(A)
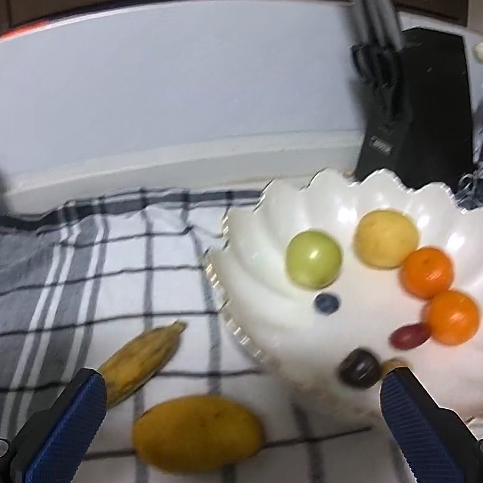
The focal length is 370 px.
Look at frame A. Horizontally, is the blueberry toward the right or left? right
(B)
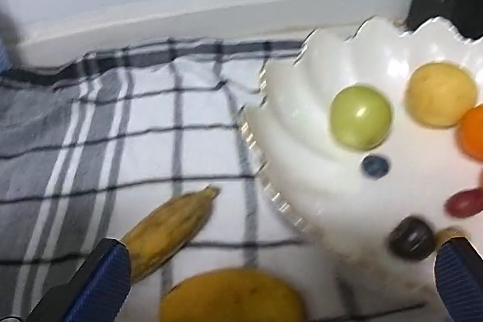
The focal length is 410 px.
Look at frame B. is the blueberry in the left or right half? right
